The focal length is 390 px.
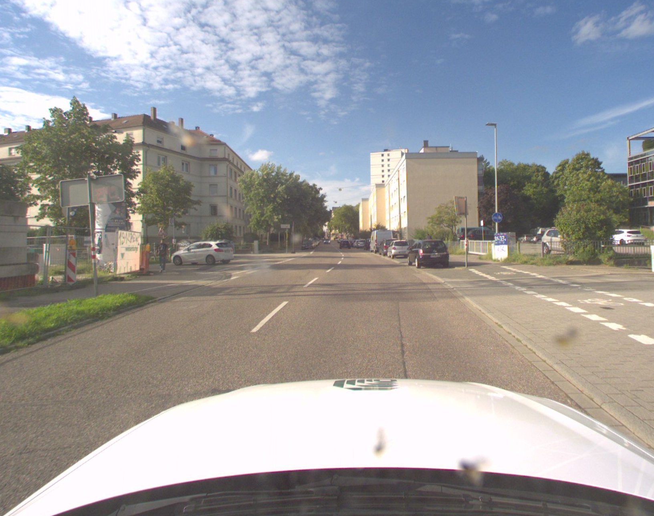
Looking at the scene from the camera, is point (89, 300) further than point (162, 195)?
No

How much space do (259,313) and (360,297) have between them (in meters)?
2.76

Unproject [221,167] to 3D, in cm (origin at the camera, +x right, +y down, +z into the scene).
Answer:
(-1584, -1371, 5988)

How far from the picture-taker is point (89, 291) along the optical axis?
13047 millimetres

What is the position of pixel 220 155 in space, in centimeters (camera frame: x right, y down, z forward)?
(-1601, -1556, 6015)

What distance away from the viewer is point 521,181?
65152 millimetres

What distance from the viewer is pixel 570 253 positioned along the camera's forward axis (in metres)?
18.4

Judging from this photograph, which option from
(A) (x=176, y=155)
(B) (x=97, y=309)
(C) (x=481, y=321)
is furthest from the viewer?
(A) (x=176, y=155)

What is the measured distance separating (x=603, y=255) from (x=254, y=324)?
1739 cm

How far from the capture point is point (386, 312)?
7801mm

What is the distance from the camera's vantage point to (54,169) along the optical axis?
20783mm

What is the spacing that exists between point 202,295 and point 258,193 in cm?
3653

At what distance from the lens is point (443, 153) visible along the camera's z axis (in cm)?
6434

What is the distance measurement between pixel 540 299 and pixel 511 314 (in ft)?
7.39

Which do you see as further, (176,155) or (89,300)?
(176,155)

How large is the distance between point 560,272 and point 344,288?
903 cm

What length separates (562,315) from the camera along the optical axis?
6.63 metres

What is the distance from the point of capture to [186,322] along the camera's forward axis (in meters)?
7.84

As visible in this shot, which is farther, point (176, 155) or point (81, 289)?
point (176, 155)

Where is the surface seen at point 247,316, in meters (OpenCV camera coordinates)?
(-1.54, 1.13, 7.97)

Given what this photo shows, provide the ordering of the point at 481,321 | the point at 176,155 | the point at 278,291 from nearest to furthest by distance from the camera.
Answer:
1. the point at 481,321
2. the point at 278,291
3. the point at 176,155

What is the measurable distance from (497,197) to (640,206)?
22324 millimetres

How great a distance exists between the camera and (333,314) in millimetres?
7792
